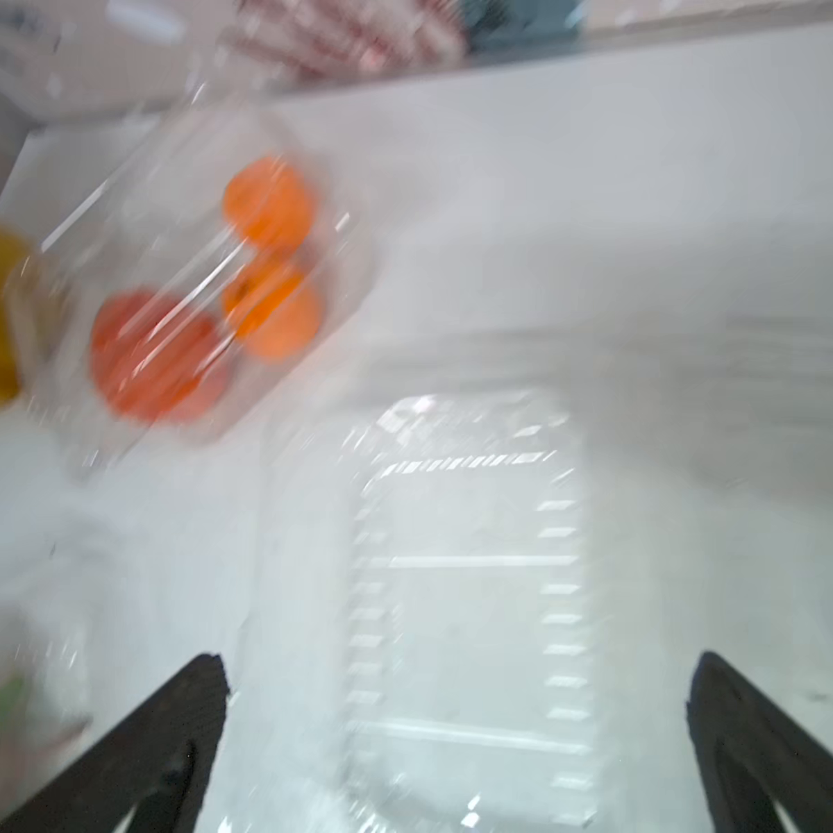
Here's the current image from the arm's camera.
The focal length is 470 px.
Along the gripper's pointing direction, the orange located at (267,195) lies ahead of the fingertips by 26.8 cm.
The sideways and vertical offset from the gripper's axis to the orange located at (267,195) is 12.6 cm to the left and 6.9 cm up.
